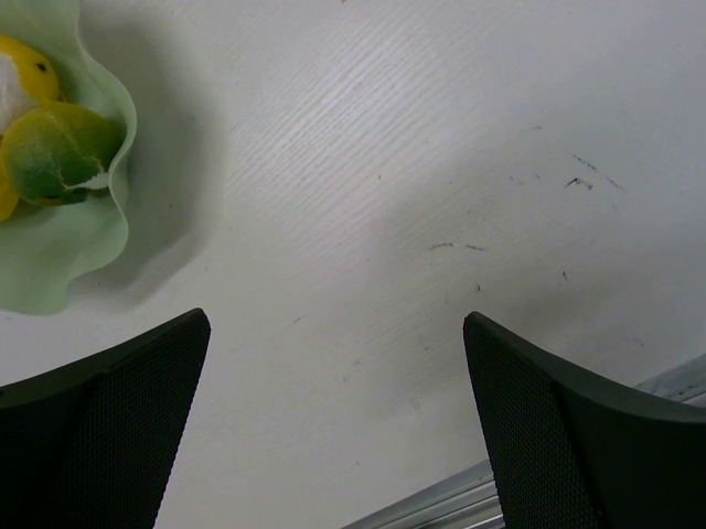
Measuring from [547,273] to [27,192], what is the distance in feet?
1.09

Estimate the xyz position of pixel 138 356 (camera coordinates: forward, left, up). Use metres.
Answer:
(0.102, 0.051, -0.020)

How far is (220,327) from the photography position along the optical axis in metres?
0.33

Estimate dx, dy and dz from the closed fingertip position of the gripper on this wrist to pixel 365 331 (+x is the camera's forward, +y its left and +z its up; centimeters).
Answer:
(15.0, -1.5, -2.5)

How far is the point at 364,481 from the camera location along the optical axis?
326 millimetres

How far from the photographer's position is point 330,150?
0.912 feet

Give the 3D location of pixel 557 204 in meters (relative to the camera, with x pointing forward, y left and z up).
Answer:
(0.252, -0.120, 0.039)

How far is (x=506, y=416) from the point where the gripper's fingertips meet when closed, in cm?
6.4

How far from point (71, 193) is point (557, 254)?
0.32m

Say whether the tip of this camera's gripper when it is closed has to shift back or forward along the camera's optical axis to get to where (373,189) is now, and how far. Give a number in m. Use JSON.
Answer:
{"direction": "forward", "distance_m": 0.127}

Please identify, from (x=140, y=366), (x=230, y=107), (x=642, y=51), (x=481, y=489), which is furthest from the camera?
(x=481, y=489)

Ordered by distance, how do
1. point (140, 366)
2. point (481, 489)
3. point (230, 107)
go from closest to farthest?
point (140, 366) < point (230, 107) < point (481, 489)

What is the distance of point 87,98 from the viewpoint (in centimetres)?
30.6

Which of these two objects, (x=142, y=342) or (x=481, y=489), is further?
(x=481, y=489)

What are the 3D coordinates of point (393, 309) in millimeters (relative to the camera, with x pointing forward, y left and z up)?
(291, -27, -26)

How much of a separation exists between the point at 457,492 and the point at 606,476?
0.29 m

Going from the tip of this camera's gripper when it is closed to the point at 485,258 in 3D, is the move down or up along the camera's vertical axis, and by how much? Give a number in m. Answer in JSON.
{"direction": "up", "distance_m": 0.024}

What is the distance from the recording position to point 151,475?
11.0 cm

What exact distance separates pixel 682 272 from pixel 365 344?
0.639 ft

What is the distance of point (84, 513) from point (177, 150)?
267 mm

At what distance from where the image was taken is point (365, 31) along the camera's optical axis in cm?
25.7

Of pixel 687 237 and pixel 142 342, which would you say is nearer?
pixel 142 342

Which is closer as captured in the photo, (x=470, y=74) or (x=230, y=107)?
(x=470, y=74)

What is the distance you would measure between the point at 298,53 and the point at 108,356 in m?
0.23

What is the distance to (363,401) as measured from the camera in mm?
312

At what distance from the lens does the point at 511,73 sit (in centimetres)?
24.3

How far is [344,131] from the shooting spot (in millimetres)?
273
